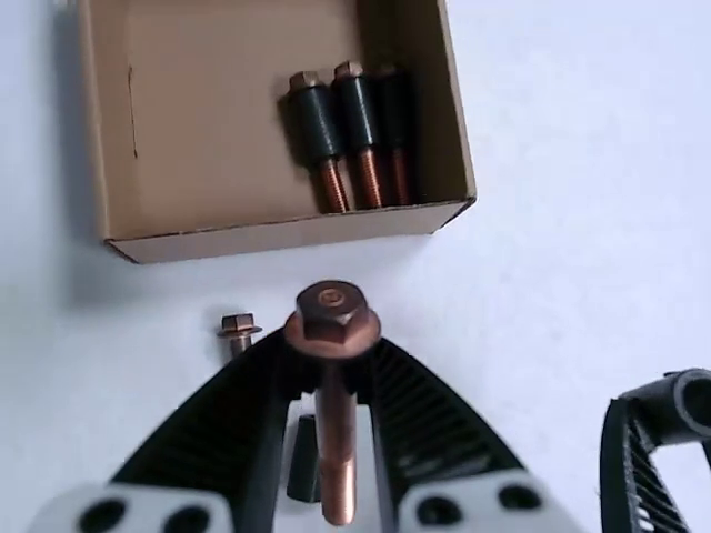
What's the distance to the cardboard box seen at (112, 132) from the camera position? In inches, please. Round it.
9 inches
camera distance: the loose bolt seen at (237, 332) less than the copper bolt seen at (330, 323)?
no
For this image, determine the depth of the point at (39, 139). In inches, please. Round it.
10 inches
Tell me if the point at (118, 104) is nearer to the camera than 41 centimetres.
yes
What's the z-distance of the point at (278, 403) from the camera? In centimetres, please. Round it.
10 centimetres
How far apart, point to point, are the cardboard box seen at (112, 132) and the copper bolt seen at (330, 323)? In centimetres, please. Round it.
17 centimetres
